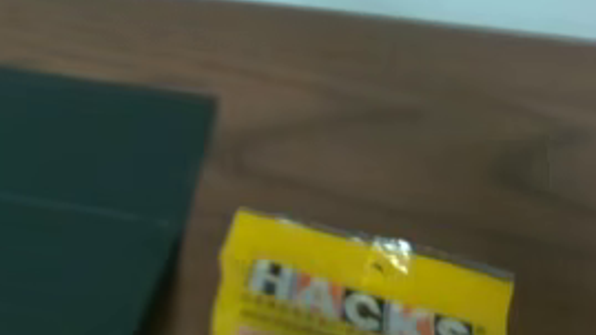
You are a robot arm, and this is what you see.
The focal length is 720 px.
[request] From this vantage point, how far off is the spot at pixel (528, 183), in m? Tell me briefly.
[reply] The camera is separated from the spot at pixel (528, 183) by 0.347 m.
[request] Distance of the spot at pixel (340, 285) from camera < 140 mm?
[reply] No.
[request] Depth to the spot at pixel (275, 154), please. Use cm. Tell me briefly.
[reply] The estimated depth of the spot at pixel (275, 154) from the camera is 34.7 cm.
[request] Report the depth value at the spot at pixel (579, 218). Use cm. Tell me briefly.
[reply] The z-distance from the camera to the spot at pixel (579, 218) is 33.8 cm.
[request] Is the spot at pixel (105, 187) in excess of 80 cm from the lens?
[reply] No.
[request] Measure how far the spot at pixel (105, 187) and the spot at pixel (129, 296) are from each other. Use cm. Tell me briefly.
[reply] Going straight from the spot at pixel (105, 187) to the spot at pixel (129, 296) covers 7.0 cm.
